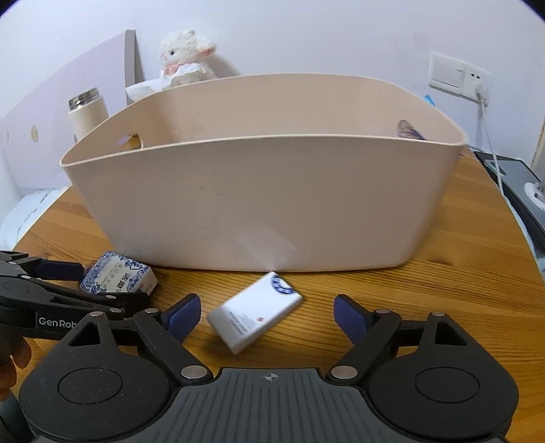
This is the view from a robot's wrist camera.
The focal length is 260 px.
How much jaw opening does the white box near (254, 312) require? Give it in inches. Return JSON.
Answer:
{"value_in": 1.3}
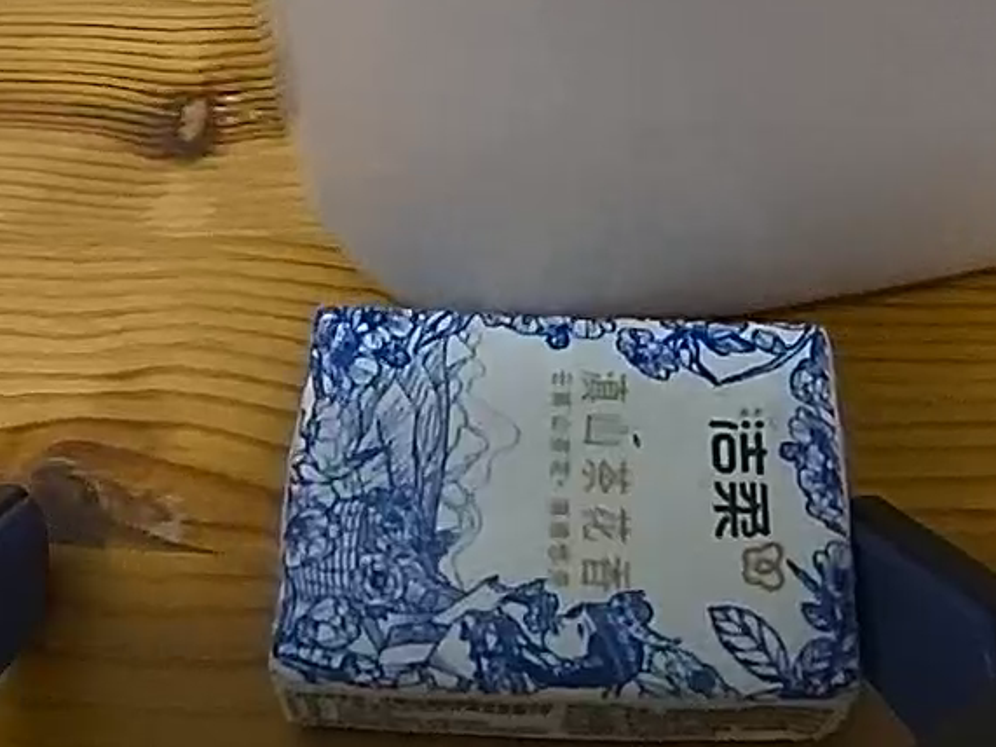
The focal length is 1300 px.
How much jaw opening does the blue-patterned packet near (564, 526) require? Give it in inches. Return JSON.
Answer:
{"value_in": 2.4}
